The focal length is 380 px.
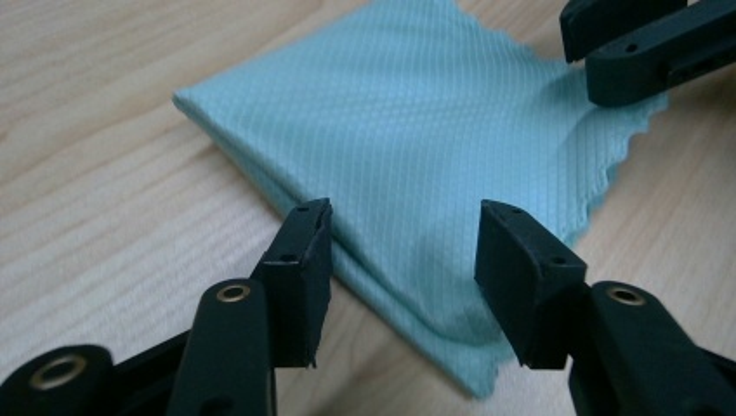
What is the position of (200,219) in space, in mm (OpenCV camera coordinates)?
(-52, 3, 116)

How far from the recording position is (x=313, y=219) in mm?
86

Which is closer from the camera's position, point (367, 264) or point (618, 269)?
point (367, 264)

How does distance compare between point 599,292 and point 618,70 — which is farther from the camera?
point 618,70

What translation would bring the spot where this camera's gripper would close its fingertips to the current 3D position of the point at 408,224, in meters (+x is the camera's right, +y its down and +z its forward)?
(0.002, -0.003, -0.009)

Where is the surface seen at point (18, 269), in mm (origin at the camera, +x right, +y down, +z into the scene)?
(-96, 17, 103)

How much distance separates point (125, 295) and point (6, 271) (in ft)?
0.107

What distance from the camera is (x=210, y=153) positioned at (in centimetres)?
12.7

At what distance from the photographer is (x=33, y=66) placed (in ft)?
0.439

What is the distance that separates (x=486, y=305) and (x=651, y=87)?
0.087 m

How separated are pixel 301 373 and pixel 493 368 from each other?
52mm

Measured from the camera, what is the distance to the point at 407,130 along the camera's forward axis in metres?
0.124

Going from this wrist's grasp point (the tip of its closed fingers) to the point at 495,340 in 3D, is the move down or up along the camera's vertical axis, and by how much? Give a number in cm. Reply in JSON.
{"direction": "down", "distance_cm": 2.6}

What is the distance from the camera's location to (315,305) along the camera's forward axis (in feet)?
0.251

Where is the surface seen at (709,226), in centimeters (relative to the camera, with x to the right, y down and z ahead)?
(12.7, 0.7, 13.9)

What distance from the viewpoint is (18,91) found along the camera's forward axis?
0.128 metres

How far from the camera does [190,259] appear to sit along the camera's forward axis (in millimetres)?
110

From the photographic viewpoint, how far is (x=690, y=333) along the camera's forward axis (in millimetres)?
119

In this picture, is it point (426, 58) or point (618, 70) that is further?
point (426, 58)

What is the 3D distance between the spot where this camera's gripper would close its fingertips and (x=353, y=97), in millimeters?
48

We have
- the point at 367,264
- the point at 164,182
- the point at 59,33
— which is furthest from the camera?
the point at 59,33

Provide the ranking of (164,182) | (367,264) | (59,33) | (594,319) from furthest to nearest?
(59,33) → (164,182) → (367,264) → (594,319)

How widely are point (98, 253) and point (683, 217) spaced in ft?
0.650

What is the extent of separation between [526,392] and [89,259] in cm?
12.9

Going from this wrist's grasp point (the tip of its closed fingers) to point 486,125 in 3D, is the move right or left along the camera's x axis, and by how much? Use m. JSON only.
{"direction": "right", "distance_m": 0.033}

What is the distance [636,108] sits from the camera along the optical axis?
0.444 feet

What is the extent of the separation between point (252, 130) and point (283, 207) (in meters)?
0.023
